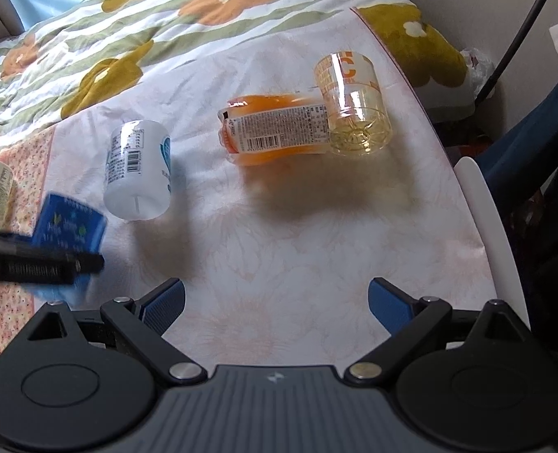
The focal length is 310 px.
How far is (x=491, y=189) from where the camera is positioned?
35.4cm

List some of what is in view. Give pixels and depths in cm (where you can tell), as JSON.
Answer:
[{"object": "blue label", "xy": [165, 152], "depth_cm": 24.9}, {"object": "clear yellow cup", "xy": [353, 105]}, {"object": "floral cloth", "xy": [291, 244], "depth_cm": 24.5}, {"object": "striped flowered quilt", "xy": [127, 31], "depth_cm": 69.0}, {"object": "orange cup", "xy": [275, 129], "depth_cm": 22.6}]

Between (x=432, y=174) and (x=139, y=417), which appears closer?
(x=139, y=417)

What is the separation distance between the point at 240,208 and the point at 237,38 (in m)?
0.510

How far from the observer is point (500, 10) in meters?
0.433

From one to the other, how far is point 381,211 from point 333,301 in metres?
0.084

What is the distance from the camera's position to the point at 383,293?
0.390 feet

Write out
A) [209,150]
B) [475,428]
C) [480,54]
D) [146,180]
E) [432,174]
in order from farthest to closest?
[480,54]
[209,150]
[432,174]
[146,180]
[475,428]

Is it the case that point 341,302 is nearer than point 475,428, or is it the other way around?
point 475,428

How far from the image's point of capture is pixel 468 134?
0.634m

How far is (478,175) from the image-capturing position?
0.209m

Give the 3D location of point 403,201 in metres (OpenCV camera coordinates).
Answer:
(0.105, -0.020, 0.244)

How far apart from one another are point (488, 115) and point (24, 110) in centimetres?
139.2

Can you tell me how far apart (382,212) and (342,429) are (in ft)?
0.719

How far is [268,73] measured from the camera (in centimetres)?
30.9

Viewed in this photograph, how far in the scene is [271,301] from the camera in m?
0.232

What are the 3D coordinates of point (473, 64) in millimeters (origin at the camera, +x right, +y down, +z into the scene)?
(506, -409, 589)

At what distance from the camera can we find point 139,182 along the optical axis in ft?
0.716
